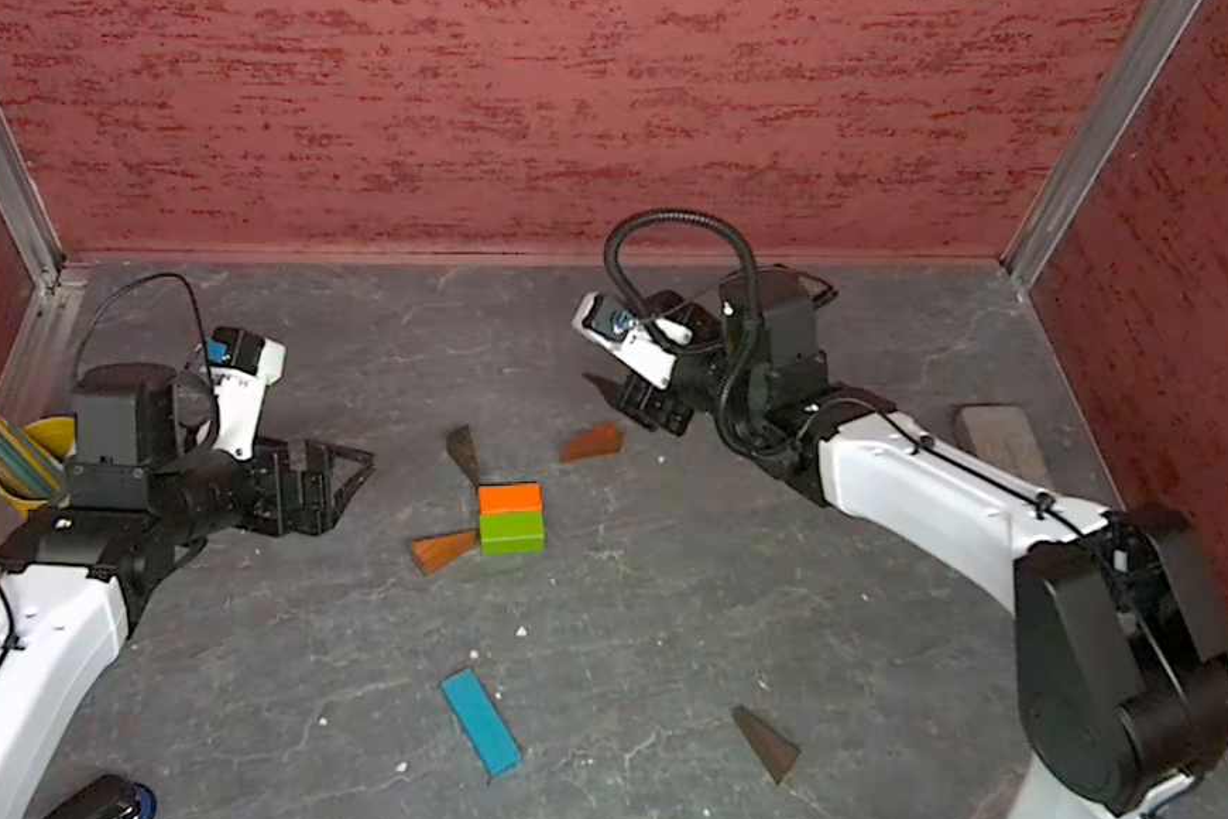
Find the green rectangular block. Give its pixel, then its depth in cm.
(498, 533), 96.8 cm
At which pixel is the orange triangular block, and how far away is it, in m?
(432, 554), 0.960 m
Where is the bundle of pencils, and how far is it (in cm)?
(14, 452), 89.2 cm
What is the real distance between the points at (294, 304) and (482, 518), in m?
0.38
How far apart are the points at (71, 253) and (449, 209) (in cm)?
47.8
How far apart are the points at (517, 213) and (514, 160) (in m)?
0.08
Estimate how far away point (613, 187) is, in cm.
116.9
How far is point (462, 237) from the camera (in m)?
1.24
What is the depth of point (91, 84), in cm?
107.9
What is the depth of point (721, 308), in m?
0.75
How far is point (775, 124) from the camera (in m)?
1.10
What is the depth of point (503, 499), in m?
0.99
